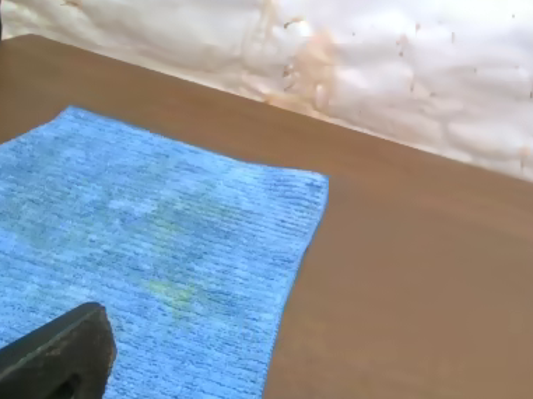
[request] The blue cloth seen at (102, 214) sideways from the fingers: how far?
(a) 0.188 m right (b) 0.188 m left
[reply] b
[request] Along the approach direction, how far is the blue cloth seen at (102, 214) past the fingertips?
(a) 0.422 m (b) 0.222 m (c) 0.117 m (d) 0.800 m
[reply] b
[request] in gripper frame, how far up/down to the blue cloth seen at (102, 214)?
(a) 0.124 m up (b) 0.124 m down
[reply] b
